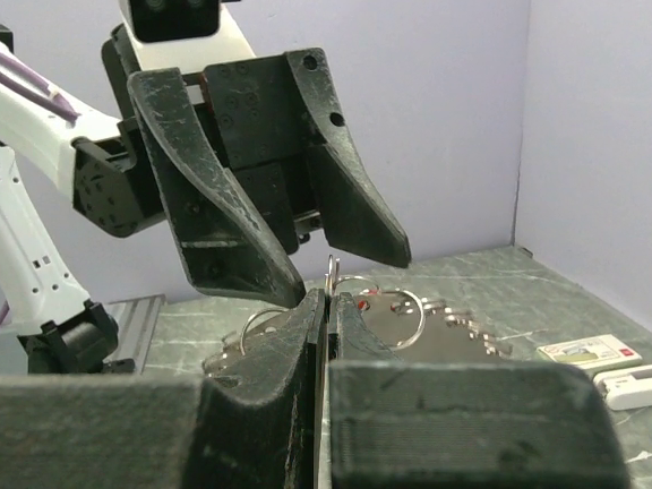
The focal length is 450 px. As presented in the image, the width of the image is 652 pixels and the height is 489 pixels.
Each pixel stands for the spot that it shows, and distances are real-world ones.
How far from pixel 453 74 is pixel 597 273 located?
1.397 ft

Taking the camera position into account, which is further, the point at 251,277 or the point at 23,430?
the point at 251,277

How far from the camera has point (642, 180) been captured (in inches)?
23.92

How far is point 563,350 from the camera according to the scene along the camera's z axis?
54.1 centimetres

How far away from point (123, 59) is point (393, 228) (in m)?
0.203

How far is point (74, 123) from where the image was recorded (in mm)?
347

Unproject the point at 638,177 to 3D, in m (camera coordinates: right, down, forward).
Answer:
(0.451, -0.097, 0.613)

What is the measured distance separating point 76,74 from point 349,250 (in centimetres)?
67.2

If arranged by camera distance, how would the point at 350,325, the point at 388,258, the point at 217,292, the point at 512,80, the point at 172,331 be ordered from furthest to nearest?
the point at 512,80, the point at 172,331, the point at 217,292, the point at 388,258, the point at 350,325

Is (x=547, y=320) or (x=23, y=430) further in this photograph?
(x=547, y=320)

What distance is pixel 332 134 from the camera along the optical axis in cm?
20.7

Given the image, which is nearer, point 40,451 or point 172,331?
point 40,451

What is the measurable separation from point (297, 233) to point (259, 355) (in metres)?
0.157

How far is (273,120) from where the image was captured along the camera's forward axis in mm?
226

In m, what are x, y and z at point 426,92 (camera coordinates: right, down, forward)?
(0.180, -0.273, 0.787)

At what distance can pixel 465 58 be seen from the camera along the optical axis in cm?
77.8

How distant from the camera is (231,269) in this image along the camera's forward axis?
210 millimetres

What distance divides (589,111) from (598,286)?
28.9 cm

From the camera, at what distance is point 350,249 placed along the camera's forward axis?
217 mm

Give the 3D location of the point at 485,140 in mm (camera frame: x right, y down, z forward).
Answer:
(309, -201, 847)

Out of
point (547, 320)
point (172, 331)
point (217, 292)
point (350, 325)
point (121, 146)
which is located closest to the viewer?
point (350, 325)

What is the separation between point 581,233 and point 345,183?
2.283 feet

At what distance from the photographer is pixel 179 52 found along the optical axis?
0.221 meters
